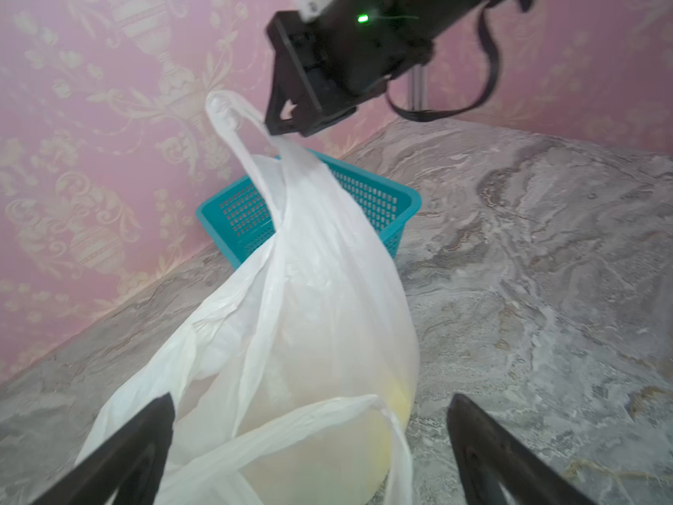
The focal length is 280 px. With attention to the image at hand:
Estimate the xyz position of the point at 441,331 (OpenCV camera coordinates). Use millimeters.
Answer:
(135, 96, 386)

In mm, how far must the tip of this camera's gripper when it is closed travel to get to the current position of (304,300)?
120

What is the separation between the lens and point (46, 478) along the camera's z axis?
1.148ft

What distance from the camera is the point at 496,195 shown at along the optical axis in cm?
53.4

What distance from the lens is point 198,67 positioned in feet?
1.606

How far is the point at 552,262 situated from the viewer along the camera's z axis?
0.422 meters

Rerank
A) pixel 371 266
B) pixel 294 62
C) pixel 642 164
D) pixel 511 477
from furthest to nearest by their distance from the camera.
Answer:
1. pixel 642 164
2. pixel 371 266
3. pixel 294 62
4. pixel 511 477

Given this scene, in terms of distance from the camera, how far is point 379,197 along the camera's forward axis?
0.467 m

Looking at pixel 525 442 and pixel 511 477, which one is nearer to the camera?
pixel 511 477

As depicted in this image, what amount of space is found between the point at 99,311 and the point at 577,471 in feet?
2.525

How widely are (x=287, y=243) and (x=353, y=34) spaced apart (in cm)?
13.3

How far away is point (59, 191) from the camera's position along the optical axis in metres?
0.436

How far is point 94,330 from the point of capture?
1.694 ft

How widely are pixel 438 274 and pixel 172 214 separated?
52.5 centimetres

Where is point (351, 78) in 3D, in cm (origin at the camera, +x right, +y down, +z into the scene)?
(0.9, -10.9, 19.0)

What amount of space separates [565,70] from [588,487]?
660 millimetres

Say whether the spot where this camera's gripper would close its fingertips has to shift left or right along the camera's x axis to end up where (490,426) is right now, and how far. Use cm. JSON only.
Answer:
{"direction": "right", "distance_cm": 5.0}

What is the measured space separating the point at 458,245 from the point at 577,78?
426 mm

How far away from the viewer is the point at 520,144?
62.0cm

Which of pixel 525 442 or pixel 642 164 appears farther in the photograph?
pixel 642 164

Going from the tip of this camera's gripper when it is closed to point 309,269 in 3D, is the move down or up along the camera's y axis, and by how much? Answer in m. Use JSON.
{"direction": "up", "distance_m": 0.037}

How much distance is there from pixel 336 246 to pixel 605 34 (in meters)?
0.657

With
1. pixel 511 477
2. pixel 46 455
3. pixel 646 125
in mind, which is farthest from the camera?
pixel 646 125

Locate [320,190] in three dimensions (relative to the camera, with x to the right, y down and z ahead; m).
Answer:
(-0.015, -0.050, 0.243)

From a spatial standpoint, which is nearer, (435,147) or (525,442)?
(525,442)

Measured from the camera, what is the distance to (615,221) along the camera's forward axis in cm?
44.8

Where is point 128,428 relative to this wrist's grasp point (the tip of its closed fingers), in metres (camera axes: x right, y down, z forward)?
(-0.047, -0.004, -0.021)
